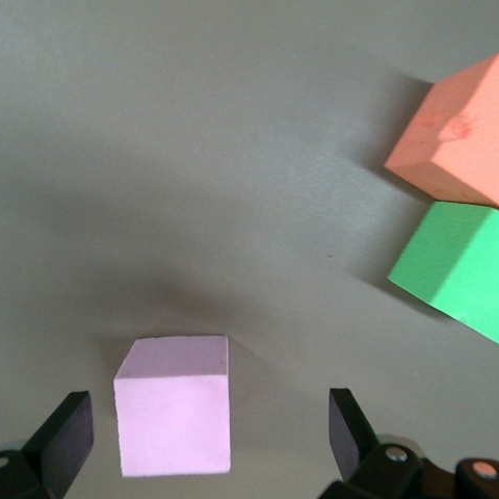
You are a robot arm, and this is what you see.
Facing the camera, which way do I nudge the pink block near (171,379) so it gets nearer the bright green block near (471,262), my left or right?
left
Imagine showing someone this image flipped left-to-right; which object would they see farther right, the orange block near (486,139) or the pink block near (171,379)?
the pink block
